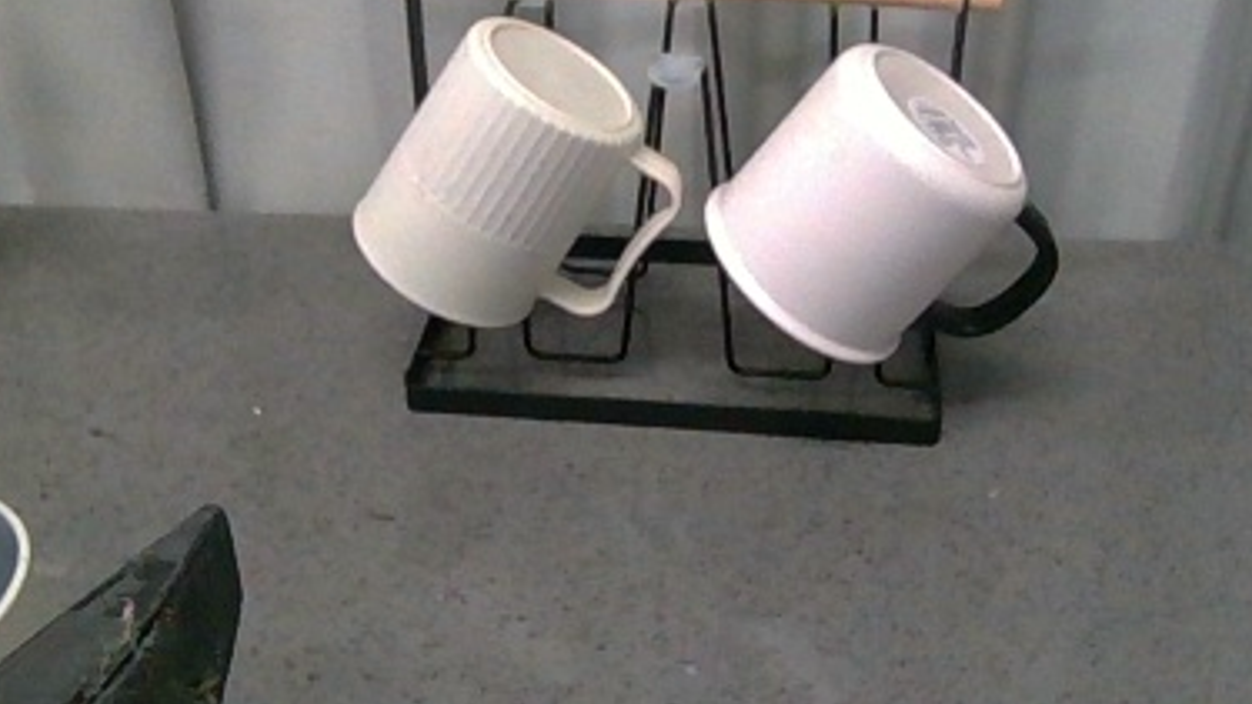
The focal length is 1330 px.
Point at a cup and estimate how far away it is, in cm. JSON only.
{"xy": [525, 128], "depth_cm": 47.7}
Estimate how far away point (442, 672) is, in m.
0.446
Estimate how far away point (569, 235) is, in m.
0.517
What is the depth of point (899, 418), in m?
0.545
